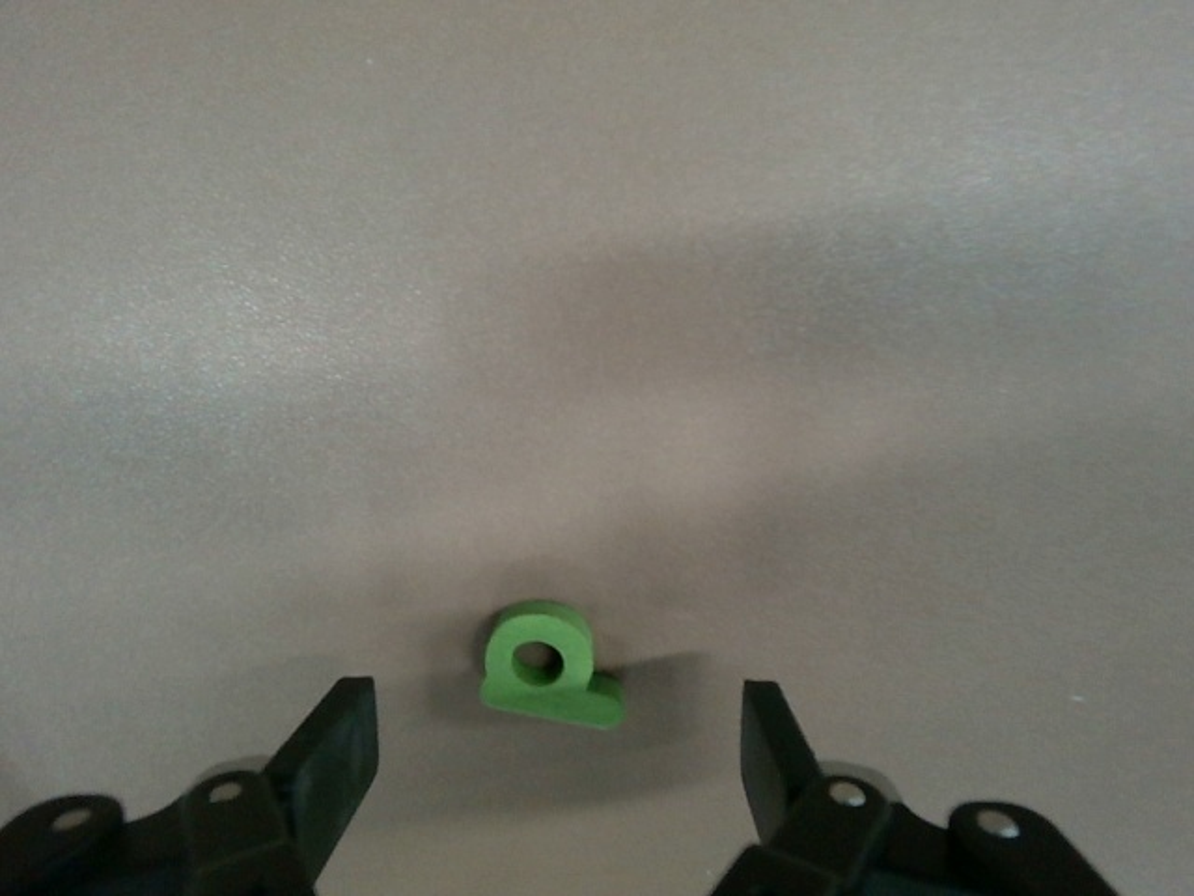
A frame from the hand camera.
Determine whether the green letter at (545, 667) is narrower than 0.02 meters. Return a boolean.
False
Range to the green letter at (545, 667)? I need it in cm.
16.6
